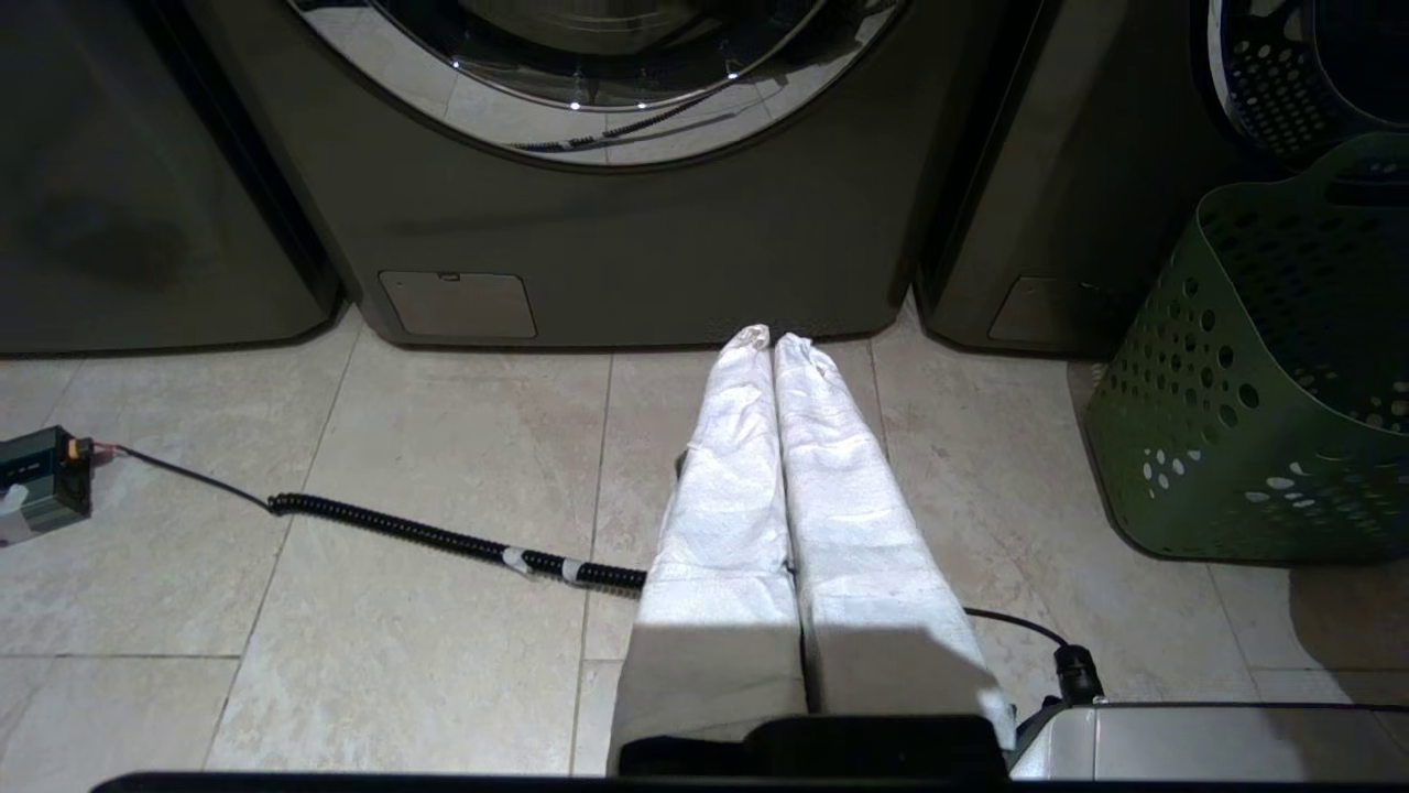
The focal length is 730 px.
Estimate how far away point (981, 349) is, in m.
0.928
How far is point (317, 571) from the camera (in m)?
0.750
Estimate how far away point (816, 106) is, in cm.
63.3
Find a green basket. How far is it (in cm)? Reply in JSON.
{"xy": [1249, 403], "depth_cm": 56.6}
